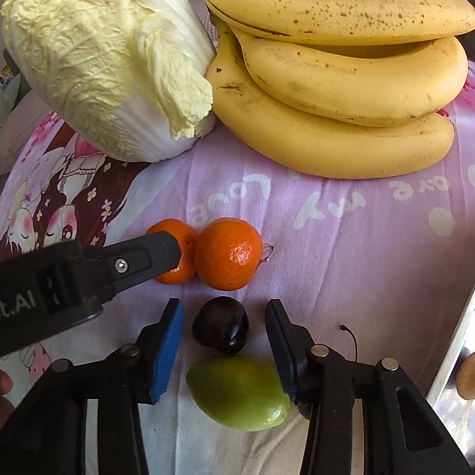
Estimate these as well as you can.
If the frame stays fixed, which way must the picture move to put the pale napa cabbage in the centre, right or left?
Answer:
right
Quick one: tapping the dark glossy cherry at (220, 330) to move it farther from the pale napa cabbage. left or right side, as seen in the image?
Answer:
left
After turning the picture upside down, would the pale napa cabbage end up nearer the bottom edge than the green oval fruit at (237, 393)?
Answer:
yes
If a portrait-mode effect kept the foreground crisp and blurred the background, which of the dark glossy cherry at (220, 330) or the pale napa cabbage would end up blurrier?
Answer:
the dark glossy cherry
